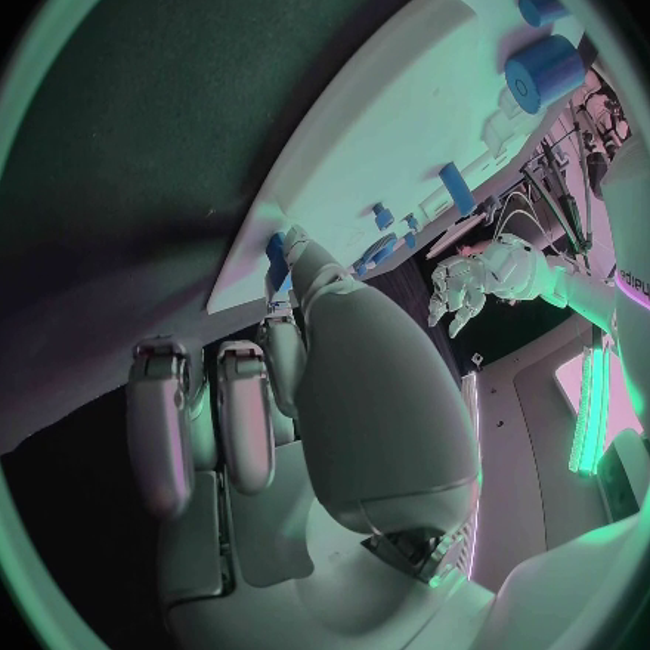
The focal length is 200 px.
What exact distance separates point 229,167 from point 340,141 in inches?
1.86

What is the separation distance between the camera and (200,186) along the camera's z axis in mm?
67

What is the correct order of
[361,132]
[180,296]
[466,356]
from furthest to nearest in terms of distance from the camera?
[466,356]
[180,296]
[361,132]

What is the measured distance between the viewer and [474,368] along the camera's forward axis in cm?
268.2

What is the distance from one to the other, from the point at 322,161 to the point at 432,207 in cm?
23.6

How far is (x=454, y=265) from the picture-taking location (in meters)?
0.335

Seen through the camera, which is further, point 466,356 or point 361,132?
point 466,356

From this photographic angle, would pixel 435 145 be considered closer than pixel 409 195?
Yes

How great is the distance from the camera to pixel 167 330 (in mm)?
142

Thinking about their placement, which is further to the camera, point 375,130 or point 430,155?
point 430,155

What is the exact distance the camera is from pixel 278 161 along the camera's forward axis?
0.079 meters

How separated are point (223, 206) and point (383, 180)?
9.0cm

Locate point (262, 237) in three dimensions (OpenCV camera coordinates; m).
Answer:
(-0.039, -0.044, 0.116)

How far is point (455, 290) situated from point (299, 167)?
0.367 m

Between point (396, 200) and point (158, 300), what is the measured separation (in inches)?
7.39

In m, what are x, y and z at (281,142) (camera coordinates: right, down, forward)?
(-0.020, -0.066, 0.074)

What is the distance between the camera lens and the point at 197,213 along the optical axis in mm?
77

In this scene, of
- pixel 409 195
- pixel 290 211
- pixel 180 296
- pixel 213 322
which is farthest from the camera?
pixel 213 322

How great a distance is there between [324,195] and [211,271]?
0.087 m

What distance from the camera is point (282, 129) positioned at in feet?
0.223

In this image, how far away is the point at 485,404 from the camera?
2057 mm

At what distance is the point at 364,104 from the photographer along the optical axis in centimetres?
5.4

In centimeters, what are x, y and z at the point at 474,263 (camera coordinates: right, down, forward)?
(29.0, -9.4, 31.5)
